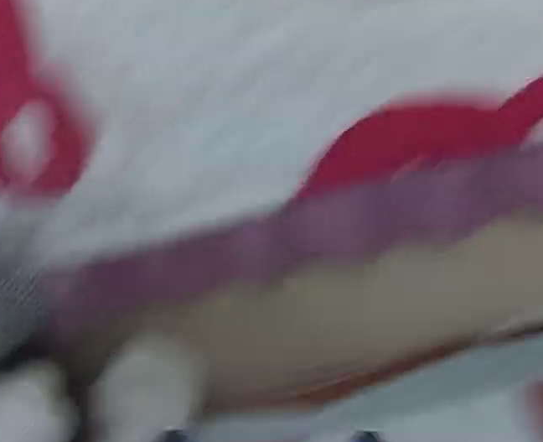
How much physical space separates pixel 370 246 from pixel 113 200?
15.7 cm

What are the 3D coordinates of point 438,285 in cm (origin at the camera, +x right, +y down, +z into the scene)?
(10.4, 3.9, 38.2)

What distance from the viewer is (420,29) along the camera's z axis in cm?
31.6

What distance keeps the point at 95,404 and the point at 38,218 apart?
0.124 metres

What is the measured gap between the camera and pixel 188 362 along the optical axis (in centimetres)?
42.7

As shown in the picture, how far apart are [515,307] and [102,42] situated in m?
0.299

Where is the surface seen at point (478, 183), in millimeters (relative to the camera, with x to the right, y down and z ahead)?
(119, -24, 350)

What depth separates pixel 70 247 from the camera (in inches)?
15.27

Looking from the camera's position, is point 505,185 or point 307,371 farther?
point 307,371

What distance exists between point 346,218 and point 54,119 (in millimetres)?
182

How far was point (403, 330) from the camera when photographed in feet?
1.311

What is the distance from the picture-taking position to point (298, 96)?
0.339 m

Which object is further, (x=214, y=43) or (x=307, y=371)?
(x=307, y=371)

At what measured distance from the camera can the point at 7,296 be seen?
0.314 metres

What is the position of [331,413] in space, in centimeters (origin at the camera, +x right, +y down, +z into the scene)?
(3.8, 12.0, 38.3)

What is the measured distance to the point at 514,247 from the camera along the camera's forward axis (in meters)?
0.366

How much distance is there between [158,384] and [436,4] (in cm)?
29.8

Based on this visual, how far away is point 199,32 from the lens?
0.329m

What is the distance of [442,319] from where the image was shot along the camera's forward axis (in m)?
0.393

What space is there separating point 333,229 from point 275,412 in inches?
5.24
